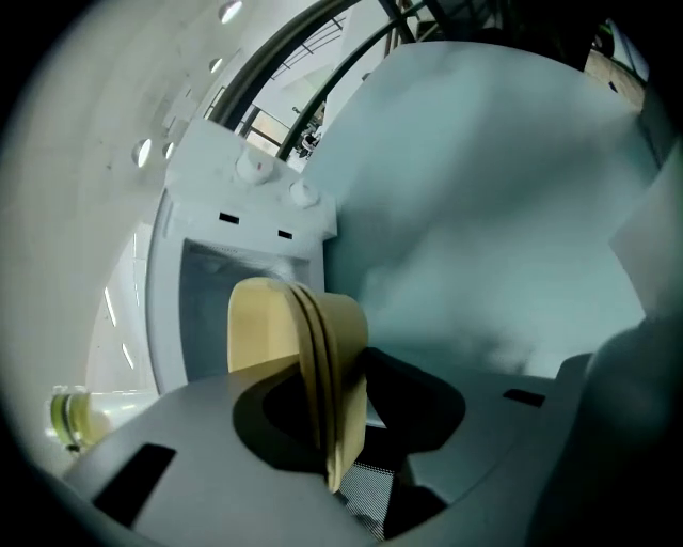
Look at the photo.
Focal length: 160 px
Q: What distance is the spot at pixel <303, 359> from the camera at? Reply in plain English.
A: The z-distance from the camera to the spot at pixel <303, 359> is 74 mm.
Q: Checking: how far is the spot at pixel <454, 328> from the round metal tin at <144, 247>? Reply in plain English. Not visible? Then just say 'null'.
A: null
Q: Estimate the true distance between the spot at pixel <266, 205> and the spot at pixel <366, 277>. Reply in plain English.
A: The Euclidean distance from the spot at pixel <266, 205> to the spot at pixel <366, 277> measures 183 mm.
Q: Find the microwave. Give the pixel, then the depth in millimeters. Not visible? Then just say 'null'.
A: <256, 230>, 175 mm
